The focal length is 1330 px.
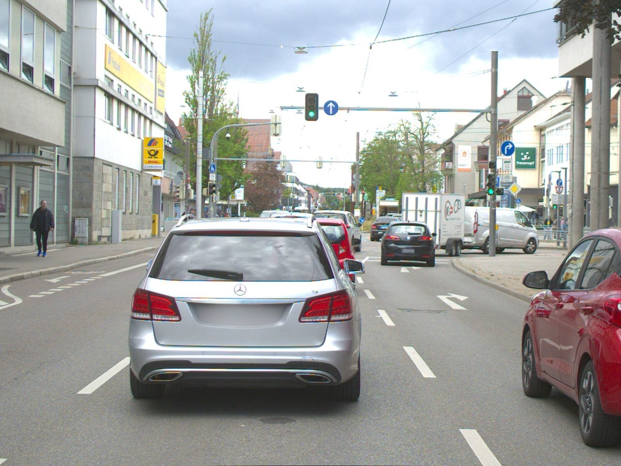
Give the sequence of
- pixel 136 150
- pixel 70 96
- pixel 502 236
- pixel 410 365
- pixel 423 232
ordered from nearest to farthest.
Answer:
pixel 410 365 → pixel 423 232 → pixel 70 96 → pixel 502 236 → pixel 136 150

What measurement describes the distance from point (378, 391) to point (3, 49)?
27700 mm

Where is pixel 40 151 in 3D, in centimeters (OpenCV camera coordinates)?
(-923, -277, 4549)

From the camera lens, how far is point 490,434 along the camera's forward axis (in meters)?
9.30

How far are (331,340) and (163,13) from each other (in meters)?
64.1

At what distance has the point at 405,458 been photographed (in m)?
8.35

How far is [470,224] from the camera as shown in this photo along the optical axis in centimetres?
5385

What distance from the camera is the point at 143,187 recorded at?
64.9 meters

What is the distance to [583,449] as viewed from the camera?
884cm

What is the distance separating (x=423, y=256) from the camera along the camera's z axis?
138ft

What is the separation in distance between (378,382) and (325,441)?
10.4 ft

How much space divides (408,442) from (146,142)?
56966 millimetres

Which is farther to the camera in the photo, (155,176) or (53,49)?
(155,176)

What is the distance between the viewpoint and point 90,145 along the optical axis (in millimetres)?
53539

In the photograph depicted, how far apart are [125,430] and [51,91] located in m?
34.5

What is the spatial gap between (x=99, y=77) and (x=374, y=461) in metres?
46.8

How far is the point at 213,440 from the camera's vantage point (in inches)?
353

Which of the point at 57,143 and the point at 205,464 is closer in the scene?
the point at 205,464

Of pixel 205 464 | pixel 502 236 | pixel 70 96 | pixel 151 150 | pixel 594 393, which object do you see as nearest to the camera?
pixel 205 464

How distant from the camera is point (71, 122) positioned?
46.0 metres

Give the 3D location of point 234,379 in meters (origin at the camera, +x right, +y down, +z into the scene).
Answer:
(-0.53, 1.01, 9.19)

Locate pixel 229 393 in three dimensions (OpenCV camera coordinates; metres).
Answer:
(-0.58, 1.15, 9.55)
